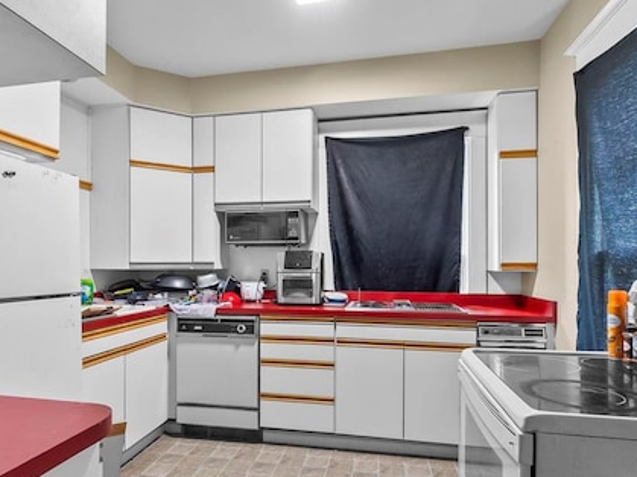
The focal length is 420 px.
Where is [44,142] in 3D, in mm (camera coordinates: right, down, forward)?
(-1251, -437, 1888)

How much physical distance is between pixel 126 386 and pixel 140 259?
97 cm

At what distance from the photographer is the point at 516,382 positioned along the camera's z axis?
114 cm

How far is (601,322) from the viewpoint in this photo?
193 centimetres

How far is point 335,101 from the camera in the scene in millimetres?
3076

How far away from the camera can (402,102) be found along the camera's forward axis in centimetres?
307

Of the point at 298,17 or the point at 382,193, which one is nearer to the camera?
the point at 298,17

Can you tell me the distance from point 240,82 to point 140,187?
3.58ft

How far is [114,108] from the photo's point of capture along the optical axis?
3035 millimetres

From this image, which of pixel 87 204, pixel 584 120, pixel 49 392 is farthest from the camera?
pixel 87 204

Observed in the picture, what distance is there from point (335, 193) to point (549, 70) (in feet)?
5.13

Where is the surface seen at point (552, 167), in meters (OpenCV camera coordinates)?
(1.37, -0.41, 2.58)

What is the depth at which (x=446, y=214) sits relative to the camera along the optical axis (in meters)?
3.16

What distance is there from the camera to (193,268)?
3.17m

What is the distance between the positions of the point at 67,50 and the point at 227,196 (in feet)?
7.45

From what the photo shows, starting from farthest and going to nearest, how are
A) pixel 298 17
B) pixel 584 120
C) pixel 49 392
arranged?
pixel 298 17, pixel 584 120, pixel 49 392

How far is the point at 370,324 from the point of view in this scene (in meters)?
2.66

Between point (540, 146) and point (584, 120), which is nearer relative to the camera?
point (584, 120)

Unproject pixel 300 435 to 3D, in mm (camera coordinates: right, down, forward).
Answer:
(-125, 1295, 2684)

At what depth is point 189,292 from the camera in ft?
10.6

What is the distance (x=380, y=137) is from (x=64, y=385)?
263cm

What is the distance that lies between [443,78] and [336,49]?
0.74 metres
